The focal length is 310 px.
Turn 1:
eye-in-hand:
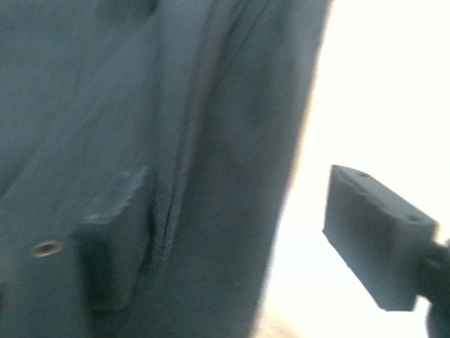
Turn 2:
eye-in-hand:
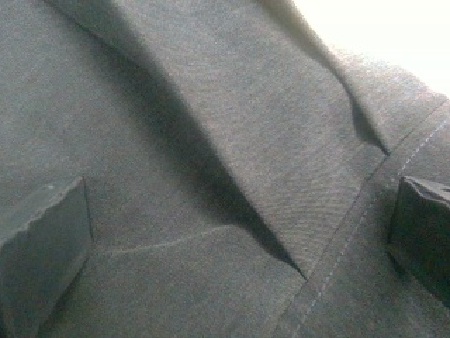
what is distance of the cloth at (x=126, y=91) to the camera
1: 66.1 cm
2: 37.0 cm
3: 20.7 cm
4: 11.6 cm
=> 4
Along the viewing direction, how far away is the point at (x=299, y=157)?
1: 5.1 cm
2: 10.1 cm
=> 2
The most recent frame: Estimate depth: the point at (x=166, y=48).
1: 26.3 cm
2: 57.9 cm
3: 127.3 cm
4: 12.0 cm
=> 4
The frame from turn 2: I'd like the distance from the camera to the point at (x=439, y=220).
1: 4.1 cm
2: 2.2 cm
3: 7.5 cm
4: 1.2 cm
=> 3
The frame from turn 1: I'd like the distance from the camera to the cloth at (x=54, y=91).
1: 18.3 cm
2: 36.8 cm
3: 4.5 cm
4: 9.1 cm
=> 1
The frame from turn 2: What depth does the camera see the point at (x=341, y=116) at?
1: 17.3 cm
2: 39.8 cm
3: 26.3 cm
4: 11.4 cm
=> 4
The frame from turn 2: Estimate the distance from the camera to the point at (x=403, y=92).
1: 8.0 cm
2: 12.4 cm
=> 2
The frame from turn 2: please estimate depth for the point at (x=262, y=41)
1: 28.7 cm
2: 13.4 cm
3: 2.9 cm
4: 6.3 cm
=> 2
